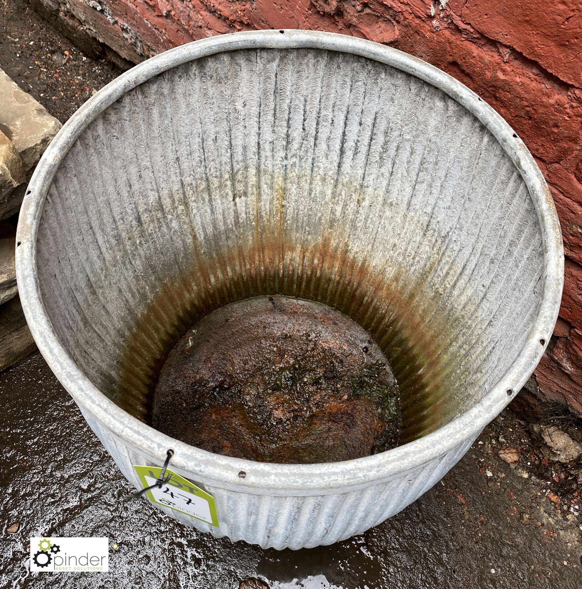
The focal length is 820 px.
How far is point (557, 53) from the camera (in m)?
0.708
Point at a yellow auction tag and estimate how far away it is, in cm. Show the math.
Location: (178, 494)
Edge pixels: (133, 467), (218, 516)
Span in pixels = √((218 - 133)² + (516 - 467)²) = 98 px
True span ≈ 7.3 cm
Distance from the camera = focal length × true span / span in pixels = 820 × 7.3 / 98 = 61.1 cm
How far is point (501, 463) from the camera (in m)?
0.869
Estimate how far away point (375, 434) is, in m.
0.843
